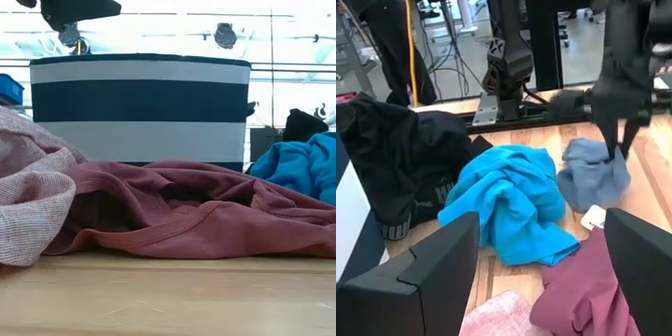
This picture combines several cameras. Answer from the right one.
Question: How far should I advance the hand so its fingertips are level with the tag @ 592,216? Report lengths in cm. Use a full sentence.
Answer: The gripper's remaining advance to be level with the tag @ 592,216 is 26.9 centimeters.

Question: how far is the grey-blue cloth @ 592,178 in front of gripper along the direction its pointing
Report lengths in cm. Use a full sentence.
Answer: Projected onto the approach axis, the distance from the fingertips to the grey-blue cloth @ 592,178 comes to 29.9 centimeters.

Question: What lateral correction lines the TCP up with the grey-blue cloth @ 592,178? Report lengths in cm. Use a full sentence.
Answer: The left/right gap between the gripper fingers and the grey-blue cloth @ 592,178 measures 9.0 centimeters right.

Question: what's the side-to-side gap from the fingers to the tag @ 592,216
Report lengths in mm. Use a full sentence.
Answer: The left-right offset of the tag @ 592,216 with respect to the end effector is 88 millimeters right.

